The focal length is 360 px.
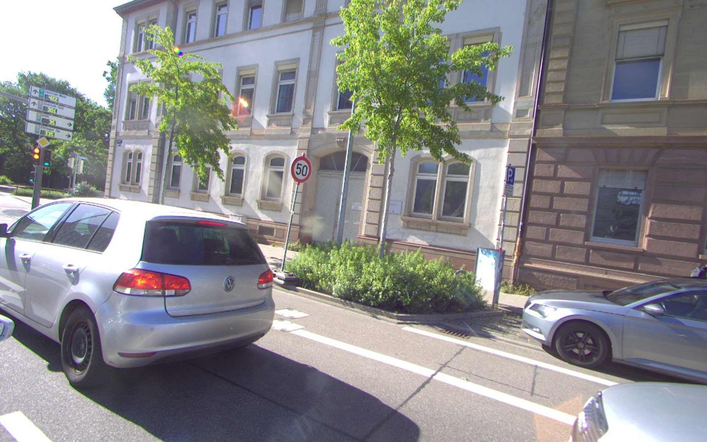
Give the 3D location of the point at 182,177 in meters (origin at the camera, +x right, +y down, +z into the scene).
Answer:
(-9.05, -2.68, 19.03)

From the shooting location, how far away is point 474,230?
11.4m

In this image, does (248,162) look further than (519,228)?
Yes

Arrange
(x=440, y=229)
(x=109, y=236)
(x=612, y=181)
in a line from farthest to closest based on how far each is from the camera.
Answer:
(x=440, y=229) > (x=612, y=181) > (x=109, y=236)

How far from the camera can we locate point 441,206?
12.1 metres

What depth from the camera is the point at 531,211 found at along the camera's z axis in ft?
34.3

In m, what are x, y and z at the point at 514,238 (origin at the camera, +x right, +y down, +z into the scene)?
(4.68, 0.21, 10.64)

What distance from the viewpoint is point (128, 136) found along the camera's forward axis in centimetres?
2135

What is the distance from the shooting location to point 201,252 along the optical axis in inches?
124

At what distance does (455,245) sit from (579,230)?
3.40m

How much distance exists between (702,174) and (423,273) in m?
7.44

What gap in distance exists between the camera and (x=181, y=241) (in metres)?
3.00

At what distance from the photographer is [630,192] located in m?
9.50

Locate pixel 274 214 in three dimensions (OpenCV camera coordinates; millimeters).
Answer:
(-3441, -665, 15605)

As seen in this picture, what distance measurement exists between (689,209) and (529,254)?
3.65 meters

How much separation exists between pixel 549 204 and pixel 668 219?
8.54ft

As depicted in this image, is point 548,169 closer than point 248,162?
Yes

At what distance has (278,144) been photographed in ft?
51.4

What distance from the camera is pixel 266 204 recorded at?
15858mm

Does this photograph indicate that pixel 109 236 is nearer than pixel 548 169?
Yes

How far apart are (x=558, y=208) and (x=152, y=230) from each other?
10.2 meters

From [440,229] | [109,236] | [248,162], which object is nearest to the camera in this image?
[109,236]

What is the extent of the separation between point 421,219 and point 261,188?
299 inches
